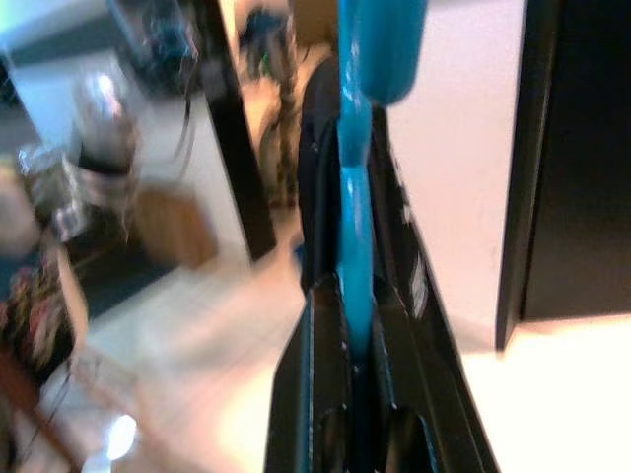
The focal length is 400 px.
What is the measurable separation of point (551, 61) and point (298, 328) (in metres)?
1.03

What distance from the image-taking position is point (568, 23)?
852 millimetres

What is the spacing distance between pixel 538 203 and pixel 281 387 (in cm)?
109.8

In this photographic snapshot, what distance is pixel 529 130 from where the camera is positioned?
2.975ft

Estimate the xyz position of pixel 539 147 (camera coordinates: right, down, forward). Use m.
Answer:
(0.539, -0.186, 0.932)

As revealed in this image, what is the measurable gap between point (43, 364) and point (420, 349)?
103.7 centimetres

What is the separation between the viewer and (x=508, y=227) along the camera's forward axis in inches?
38.63

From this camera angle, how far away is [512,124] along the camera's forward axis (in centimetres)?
89.8

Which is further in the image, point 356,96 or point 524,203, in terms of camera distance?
point 524,203

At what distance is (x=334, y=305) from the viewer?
0.08 meters

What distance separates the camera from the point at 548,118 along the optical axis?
92.0 centimetres

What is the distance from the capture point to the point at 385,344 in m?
0.07

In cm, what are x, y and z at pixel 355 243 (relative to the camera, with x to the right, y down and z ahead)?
(0.9, 0.4, 8.5)

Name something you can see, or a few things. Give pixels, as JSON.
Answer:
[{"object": "blue hanger", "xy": [355, 197]}]

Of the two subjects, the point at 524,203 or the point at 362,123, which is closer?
the point at 362,123

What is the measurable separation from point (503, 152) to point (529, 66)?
187mm

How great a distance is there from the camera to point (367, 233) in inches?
3.39
